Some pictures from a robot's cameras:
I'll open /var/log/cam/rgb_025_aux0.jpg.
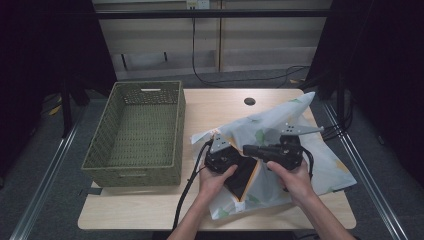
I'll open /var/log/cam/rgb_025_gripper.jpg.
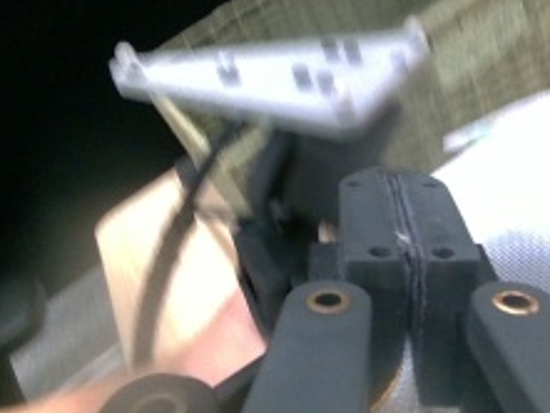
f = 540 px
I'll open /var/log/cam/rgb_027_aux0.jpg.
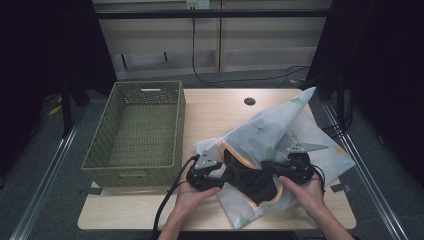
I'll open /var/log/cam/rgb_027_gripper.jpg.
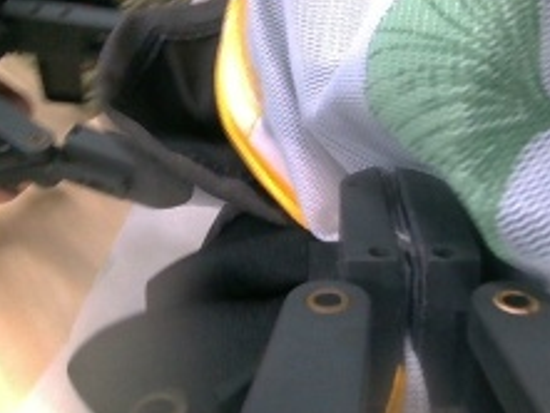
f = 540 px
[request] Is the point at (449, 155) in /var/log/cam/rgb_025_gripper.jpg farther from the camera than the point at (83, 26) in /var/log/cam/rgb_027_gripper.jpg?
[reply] yes
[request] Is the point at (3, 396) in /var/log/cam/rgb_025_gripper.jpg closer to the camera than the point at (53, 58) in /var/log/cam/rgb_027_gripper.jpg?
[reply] no
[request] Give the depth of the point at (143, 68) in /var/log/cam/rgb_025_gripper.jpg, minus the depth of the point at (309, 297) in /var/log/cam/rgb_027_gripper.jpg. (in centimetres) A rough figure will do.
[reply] 8 cm
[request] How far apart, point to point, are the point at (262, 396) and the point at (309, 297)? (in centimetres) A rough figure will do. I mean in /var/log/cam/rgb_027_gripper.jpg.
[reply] approximately 2 cm
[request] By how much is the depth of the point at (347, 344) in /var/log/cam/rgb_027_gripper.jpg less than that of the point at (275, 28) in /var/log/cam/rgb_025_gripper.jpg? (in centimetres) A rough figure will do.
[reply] 48 cm
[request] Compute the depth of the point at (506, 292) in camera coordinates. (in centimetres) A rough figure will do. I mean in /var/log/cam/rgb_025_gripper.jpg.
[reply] approximately 7 cm
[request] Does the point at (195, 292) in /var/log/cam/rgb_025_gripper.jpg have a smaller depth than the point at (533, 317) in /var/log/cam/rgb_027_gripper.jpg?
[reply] no
